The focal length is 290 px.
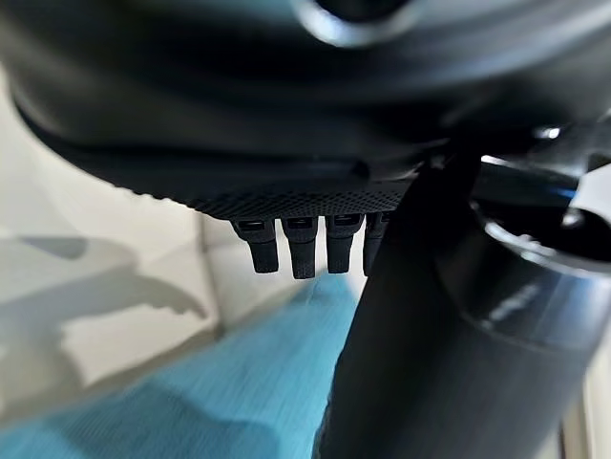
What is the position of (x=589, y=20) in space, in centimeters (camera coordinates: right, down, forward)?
(3.8, -3.1, 3.9)

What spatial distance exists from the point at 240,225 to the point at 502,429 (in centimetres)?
10.8

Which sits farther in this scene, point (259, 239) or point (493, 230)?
point (259, 239)

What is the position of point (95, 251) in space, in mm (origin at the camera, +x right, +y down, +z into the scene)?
(-194, 9, 251)

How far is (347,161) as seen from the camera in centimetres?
6.3

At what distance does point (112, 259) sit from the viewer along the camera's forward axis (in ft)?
0.86

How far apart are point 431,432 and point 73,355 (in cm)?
28.9

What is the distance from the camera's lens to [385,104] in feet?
0.16

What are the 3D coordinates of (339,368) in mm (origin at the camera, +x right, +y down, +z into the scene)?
(6, 37, 84)

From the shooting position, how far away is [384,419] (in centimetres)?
6.7

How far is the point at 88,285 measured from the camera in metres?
0.24

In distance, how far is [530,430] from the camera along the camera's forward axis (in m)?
0.06

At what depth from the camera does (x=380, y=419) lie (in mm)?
68

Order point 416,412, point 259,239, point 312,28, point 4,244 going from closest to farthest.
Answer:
1. point 312,28
2. point 416,412
3. point 259,239
4. point 4,244

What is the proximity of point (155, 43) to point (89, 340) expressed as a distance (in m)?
0.29

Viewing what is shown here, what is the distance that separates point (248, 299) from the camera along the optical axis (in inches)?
14.77

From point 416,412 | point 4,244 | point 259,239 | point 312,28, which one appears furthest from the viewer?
point 4,244

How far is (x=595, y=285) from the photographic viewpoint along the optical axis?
0.156 feet

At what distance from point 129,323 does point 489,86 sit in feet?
1.07

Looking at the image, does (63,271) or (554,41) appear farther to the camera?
(63,271)

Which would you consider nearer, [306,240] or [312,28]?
[312,28]

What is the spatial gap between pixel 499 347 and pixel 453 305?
0.01 m

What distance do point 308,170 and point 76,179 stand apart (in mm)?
264
